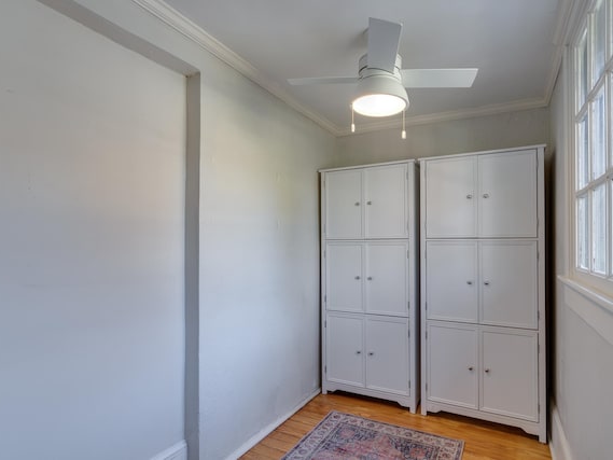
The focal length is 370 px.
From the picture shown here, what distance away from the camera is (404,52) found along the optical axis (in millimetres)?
2170

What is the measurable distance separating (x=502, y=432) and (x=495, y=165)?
76.0 inches

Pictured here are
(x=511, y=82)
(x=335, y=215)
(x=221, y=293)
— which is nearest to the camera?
(x=221, y=293)

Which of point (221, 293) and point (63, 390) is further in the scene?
point (221, 293)

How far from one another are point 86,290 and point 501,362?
2.71 m

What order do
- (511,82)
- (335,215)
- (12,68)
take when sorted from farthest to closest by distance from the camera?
(335,215)
(511,82)
(12,68)

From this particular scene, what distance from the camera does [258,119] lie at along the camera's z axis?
2557 mm

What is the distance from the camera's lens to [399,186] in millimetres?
3022

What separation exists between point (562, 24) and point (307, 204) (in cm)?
203

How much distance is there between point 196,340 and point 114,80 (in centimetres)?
138

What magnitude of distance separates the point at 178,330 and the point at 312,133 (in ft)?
6.87

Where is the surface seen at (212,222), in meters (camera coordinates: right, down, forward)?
(-0.54, -0.04, 2.12)

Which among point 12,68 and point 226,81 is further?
point 226,81

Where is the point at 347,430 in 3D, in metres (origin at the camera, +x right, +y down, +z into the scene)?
(0.29, 1.45, 2.65)

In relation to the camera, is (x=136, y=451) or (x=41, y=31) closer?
(x=41, y=31)

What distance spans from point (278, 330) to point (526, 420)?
1.86 meters

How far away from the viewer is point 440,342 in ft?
9.46

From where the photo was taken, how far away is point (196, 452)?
6.59ft

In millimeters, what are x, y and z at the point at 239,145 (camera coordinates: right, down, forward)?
(-434, -545, 2374)

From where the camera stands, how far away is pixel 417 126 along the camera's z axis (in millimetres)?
3410

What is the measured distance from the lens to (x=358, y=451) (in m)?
2.38

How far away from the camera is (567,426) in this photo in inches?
79.8

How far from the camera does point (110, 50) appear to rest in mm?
1701
